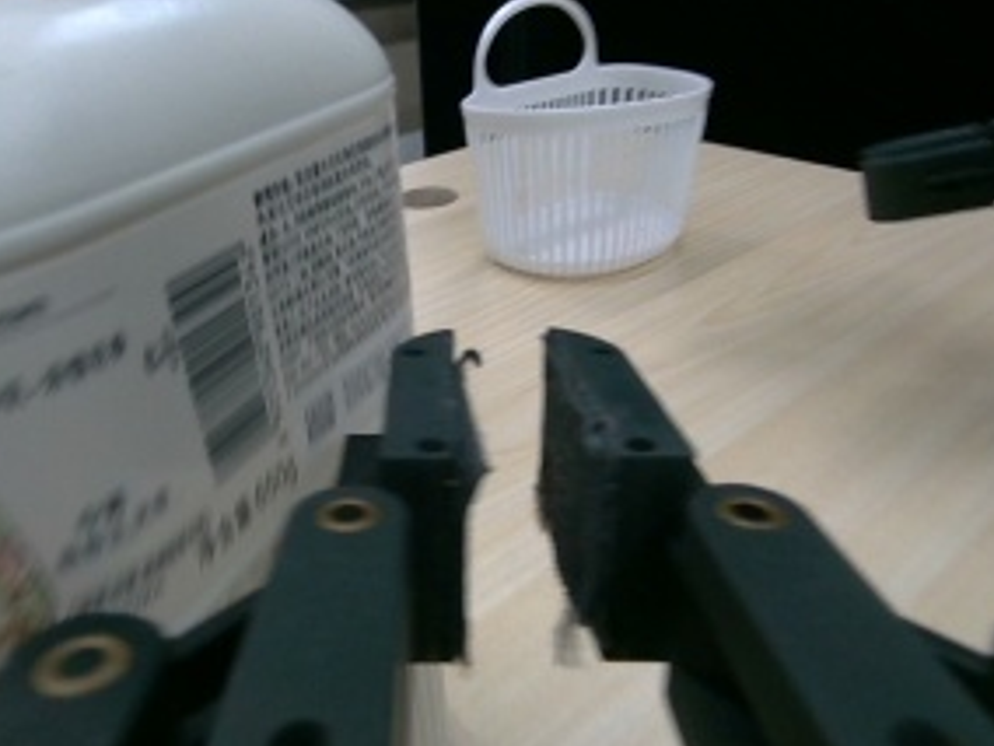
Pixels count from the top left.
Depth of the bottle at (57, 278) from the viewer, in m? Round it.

0.08 m.

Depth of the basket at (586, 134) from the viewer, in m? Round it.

0.38 m.

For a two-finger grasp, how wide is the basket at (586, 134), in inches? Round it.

5 in.

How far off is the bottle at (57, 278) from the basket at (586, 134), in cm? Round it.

34 cm.

